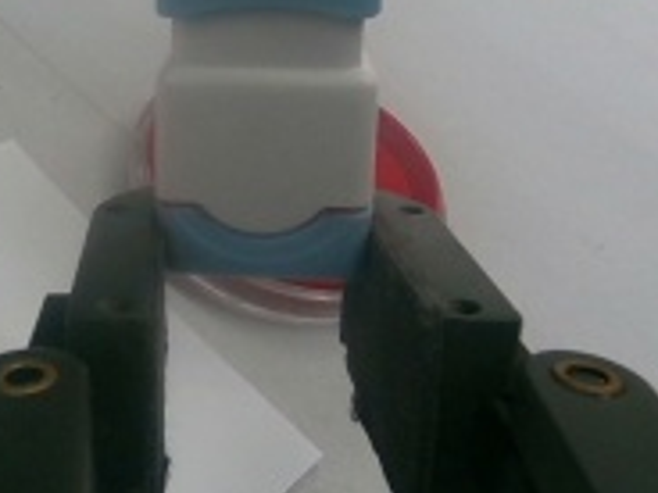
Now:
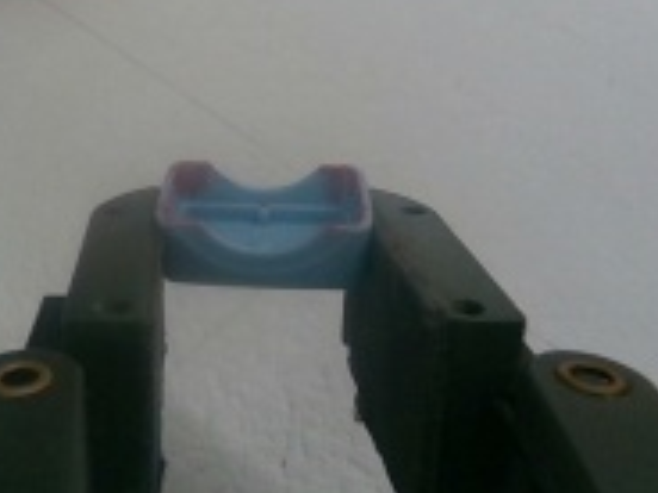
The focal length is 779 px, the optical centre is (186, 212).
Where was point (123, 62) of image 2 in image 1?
hidden
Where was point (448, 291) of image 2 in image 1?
on the gripper
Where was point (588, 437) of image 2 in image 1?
on the gripper
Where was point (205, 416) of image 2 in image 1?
out of view
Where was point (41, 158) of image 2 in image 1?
out of view
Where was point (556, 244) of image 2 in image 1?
out of view
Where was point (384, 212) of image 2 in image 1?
on the gripper
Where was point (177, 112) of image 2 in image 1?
out of view
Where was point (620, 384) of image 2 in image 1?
on the gripper
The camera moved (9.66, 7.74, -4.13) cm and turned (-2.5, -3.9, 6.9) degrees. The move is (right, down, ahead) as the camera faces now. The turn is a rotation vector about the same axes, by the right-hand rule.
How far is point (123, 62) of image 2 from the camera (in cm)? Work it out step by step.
Match in image 1: hidden, so can't triangulate
Depth ≈ 19.9 cm
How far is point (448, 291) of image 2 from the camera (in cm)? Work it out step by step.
Match in image 1: it moves with the camera, so can't triangulate
Depth ≈ 7.3 cm
